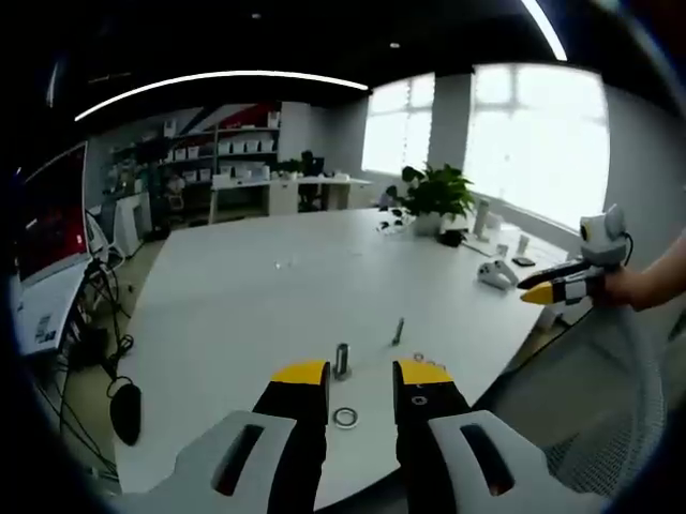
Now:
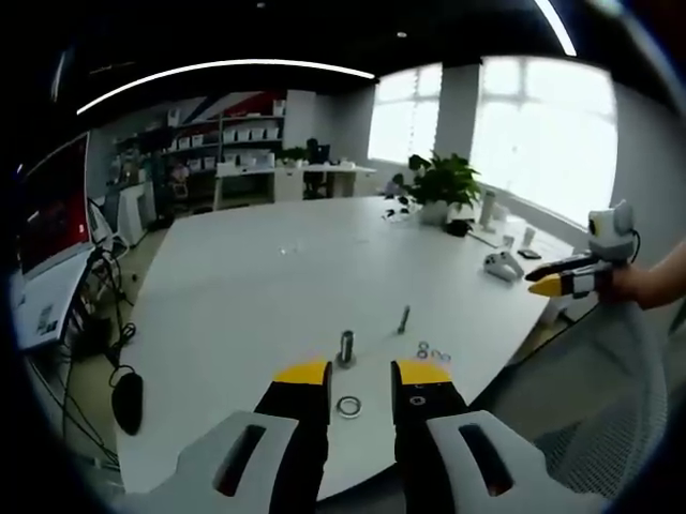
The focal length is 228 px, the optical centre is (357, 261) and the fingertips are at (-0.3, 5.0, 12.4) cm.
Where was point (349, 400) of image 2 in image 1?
[345, 411]
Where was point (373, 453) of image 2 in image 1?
[372, 461]
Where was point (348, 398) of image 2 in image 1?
[345, 410]
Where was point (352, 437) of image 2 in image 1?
[349, 446]
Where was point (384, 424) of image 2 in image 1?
[381, 433]
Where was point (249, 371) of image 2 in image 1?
[245, 382]
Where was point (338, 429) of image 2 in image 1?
[335, 438]
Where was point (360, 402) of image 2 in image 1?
[356, 413]
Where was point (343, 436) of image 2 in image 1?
[340, 445]
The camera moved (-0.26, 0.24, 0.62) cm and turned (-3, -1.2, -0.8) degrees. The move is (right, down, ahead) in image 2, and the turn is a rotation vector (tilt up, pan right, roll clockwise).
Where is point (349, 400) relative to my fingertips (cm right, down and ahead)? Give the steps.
Same point in image 1: (345, 411)
Lens distortion: too large to triangulate
Estimated depth ≈ 27.9 cm
Right of the camera ≈ -1.1 cm
Down from the camera ≈ 19.7 cm
From the fingertips = (right, down, depth) - fingertips = (-1.1, 19.7, 27.9) - (-0.3, 5.0, 12.4) = (-0.8, 14.7, 15.5) cm
If I closed now, would that point be between the fingertips? no
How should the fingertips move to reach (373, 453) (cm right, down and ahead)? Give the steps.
Same point in image 1: (372, 461)
Lens distortion: too large to triangulate
Estimated depth ≈ 20.7 cm
Right of the camera ≈ 2.0 cm
Down from the camera ≈ 24.0 cm
From the fingertips = (right, down, depth) - fingertips = (2.0, 24.0, 20.7) - (-0.3, 5.0, 12.4) = (2.3, 19.0, 8.3) cm
If I closed now, would that point be between the fingertips? no
